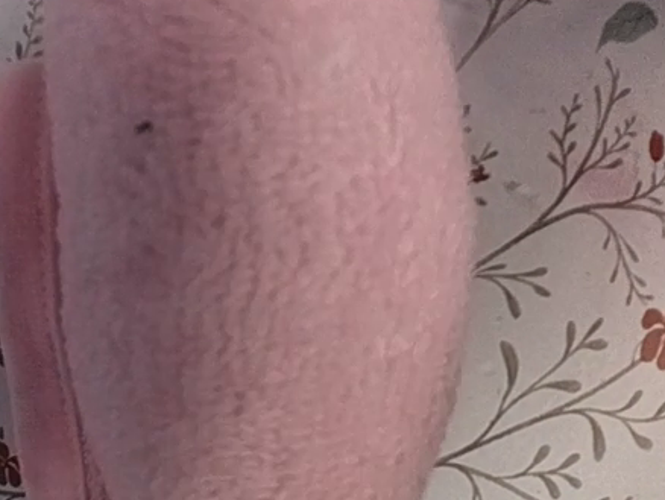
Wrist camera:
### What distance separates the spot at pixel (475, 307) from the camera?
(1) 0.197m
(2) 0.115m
(2) 0.115m

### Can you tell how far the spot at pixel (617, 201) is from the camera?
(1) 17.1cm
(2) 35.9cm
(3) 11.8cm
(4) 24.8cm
(3) 11.8cm

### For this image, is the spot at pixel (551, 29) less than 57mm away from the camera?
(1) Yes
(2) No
(2) No

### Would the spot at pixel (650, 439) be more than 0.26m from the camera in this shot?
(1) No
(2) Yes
(1) No

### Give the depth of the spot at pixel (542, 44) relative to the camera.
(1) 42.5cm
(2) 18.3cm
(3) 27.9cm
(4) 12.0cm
(4) 12.0cm

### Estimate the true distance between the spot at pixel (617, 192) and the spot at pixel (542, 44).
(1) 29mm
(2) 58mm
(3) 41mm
(3) 41mm

